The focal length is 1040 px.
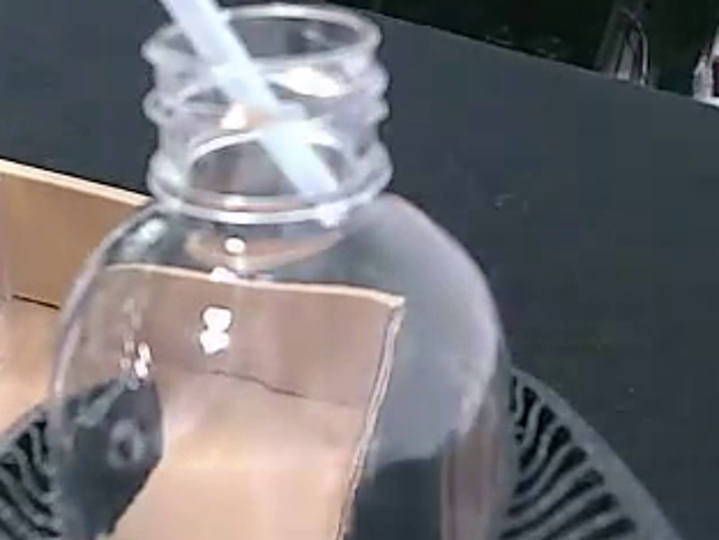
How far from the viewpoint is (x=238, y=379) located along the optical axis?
0.098m

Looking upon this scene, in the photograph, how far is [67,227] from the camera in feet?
0.975

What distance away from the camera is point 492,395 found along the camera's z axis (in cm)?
10.7

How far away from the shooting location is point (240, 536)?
100 millimetres

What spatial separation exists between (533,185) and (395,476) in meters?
0.284

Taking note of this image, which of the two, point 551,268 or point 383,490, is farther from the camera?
point 551,268

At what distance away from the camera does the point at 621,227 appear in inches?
14.39

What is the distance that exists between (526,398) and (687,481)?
0.204m

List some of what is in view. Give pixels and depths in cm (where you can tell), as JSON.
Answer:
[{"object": "clear bottle", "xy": [277, 351]}, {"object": "box", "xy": [231, 326], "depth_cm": 9.8}]

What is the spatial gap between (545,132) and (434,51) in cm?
6.0

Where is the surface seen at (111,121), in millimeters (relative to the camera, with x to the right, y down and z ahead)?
(-88, -53, 369)

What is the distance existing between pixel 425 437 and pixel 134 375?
28 mm

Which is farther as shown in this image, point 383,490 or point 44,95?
point 44,95

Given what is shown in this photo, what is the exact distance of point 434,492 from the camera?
0.103 m

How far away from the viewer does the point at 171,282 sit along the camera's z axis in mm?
99

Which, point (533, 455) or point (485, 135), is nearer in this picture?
point (533, 455)

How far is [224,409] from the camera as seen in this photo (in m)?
0.099

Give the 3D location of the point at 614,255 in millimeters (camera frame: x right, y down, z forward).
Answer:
(86, -5, 356)
